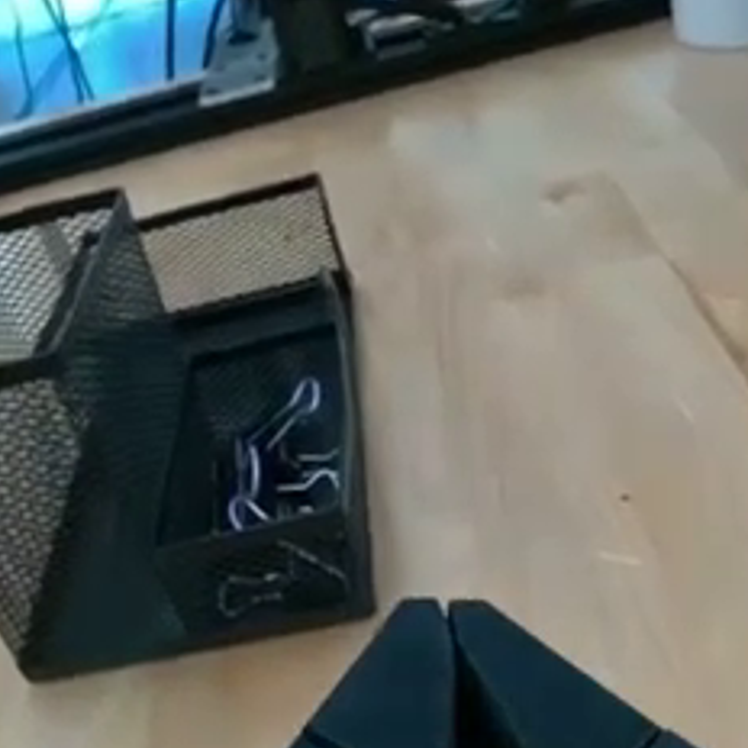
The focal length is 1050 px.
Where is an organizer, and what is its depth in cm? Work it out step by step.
Pixel: (114, 343)
Edges: (74, 198), (163, 657)
Size in the image = √((163 - 74)² + (657 - 198)²) = 468 px
Physical size ≈ 14.1 cm
Depth = focal length × physical size / size in the image = 1050 × 14.1 / 468 = 31.6 cm
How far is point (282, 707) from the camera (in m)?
0.265
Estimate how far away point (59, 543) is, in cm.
28.7
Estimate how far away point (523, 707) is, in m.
0.079
